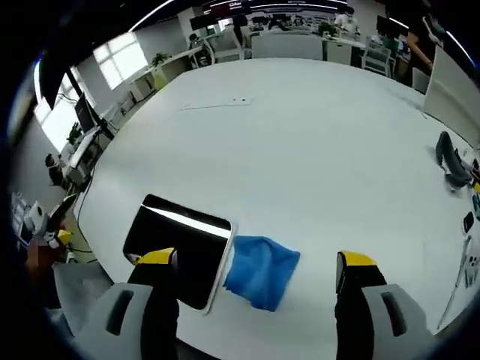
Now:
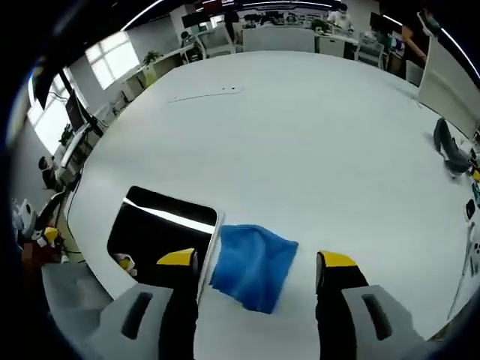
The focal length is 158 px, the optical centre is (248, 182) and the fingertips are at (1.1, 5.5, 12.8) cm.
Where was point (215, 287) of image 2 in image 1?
[228, 288]
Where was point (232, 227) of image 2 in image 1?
[244, 238]
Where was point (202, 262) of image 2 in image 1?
[217, 266]
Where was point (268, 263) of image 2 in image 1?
[273, 269]
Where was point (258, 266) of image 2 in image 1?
[265, 271]
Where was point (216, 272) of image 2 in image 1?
[229, 275]
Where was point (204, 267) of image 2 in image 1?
[219, 270]
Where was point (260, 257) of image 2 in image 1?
[267, 264]
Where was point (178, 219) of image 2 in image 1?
[196, 227]
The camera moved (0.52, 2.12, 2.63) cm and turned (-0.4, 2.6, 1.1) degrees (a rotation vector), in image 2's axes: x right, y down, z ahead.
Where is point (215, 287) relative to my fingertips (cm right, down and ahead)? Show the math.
Same point in image 1: (228, 288)
Lens distortion: too large to triangulate
Depth by eye ≈ 15.0 cm
Right of the camera ≈ -3.8 cm
Down from the camera ≈ 12.1 cm
Offset = (right, down, depth) - fingertips = (-3.8, 12.1, 15.0) - (1.1, 5.5, 12.8) = (-4.9, 6.6, 2.2) cm
If I closed now, would that point be between the fingertips? no
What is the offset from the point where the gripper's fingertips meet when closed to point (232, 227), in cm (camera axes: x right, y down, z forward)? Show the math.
Same point in image 1: (244, 238)
Lens distortion: small
Corrected for the turn = (244, 238) rotated by (0.4, -2.6, -1.1) degrees = (238, 237)
Parallax in y = 237 - 227 = 10 px
Pixels from centre = 237 - 182 = 55 px
Depth = (focal length · move down - pixels from centre · move ahead) / parallax = (158 · 2.12 - 55 · 2.63) / 10 = (334.96 - 144.65) / 10 = 190.31 / 10 = 19.0 cm
Right of the camera ≈ -2.0 cm
Down from the camera ≈ 5.6 cm
Offset = (right, down, depth) - fingertips = (-2.0, 5.6, 19.0) - (1.1, 5.5, 12.8) = (-3.1, 0.1, 6.2) cm
If I closed now, would that point be between the fingertips? no
